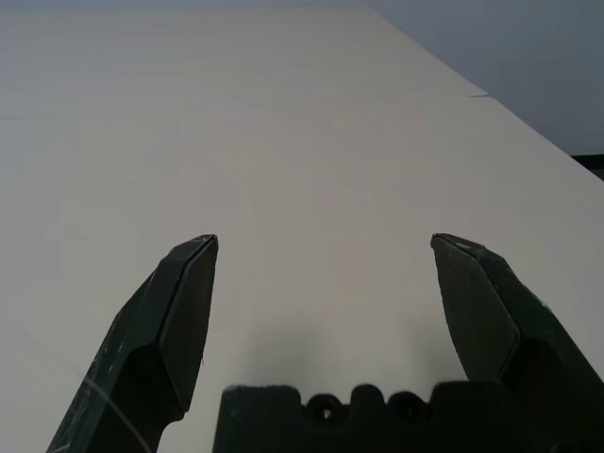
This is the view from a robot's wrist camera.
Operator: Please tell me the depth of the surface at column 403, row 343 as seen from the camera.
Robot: ~167 mm
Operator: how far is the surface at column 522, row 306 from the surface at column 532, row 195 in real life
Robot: ~211 mm
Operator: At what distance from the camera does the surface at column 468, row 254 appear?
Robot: ~99 mm
